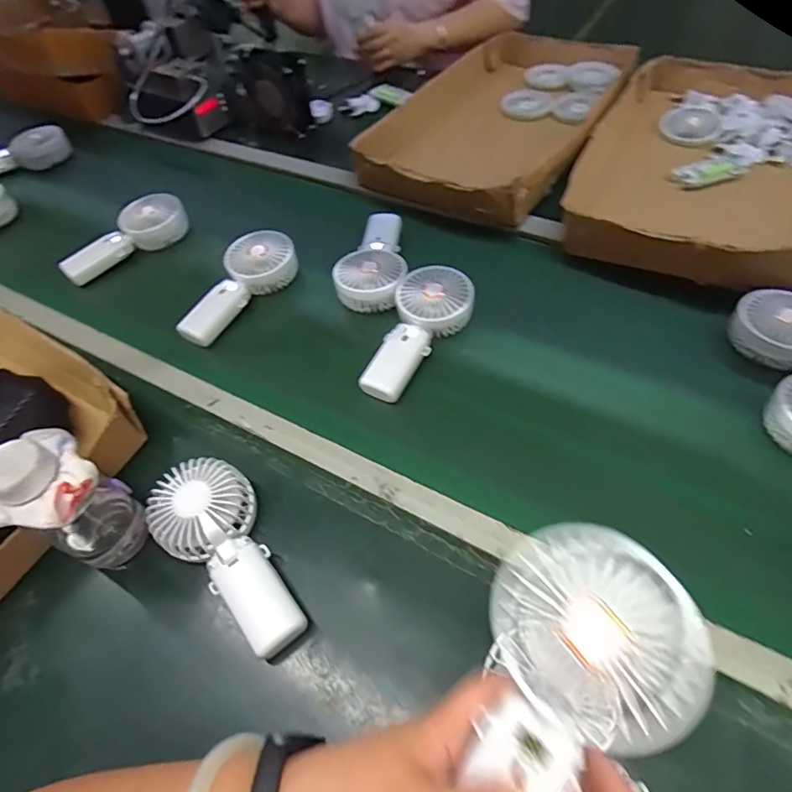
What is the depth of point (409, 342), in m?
0.550
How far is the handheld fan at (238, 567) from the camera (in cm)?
42.3
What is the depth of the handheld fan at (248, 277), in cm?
65.5
